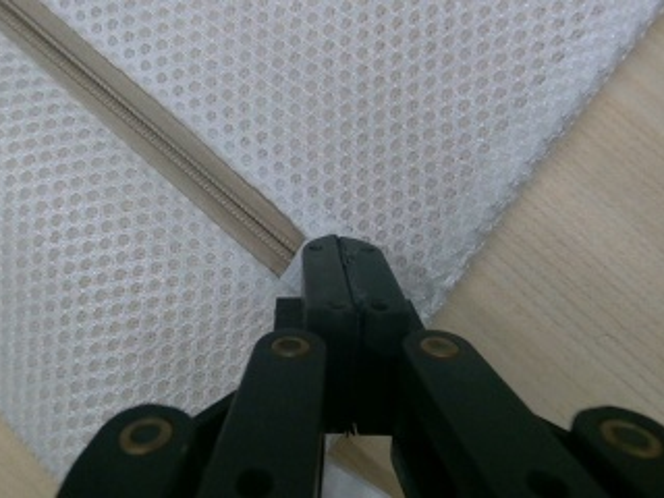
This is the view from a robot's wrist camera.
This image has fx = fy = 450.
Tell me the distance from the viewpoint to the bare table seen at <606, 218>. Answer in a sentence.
Along the camera's viewing axis, the bare table seen at <606, 218> is 11.3 centimetres out.
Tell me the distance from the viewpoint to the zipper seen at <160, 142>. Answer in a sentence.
Along the camera's viewing axis, the zipper seen at <160, 142> is 12.0 centimetres out.
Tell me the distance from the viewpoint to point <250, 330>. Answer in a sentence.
Along the camera's viewing axis, point <250, 330> is 10.3 centimetres out.
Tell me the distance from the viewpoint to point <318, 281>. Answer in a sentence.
Along the camera's viewing axis, point <318, 281> is 8.1 centimetres out.
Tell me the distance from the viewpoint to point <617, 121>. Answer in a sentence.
Along the camera's viewing axis, point <617, 121> is 11.6 centimetres out.
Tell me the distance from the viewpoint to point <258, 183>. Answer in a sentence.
Along the camera's viewing axis, point <258, 183> is 11.6 centimetres out.
